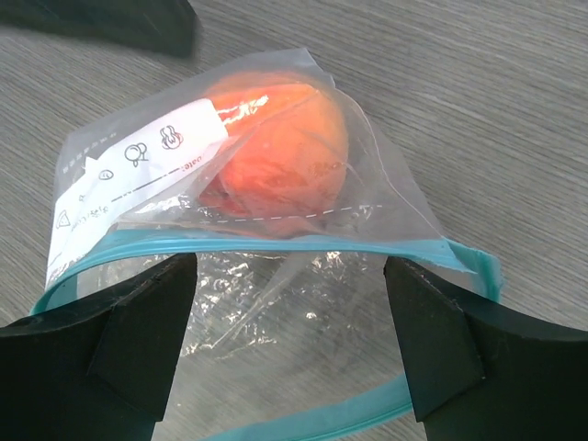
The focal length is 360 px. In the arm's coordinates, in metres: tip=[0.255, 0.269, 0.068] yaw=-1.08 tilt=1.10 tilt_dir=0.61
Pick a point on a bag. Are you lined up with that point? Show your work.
Bag: pixel (252, 167)
Where the gripper would land, going straight down: (311, 271)
Gap right in the image: about -0.010 m
Gap up in the image: about 0.035 m
Image right, in the arm's axes = (cos(yaw), sin(yaw)) = (cos(-1.08), sin(-1.08)) = (0.471, -0.882)
Image up, in the arm's axes = (-sin(yaw), cos(yaw)) = (0.882, 0.471)
Move = gap right * image right + gap up * image up = -0.010 * (0.471, -0.882) + 0.035 * (0.882, 0.471) = (0.026, 0.025) m
Goal = tip + move = (0.255, 0.269) + (0.026, 0.025) = (0.281, 0.294) m
Distance to move = sqrt(0.026^2 + 0.025^2) = 0.036 m
Lined up (within 0.02 m)? 0.036 >= 0.02, so no
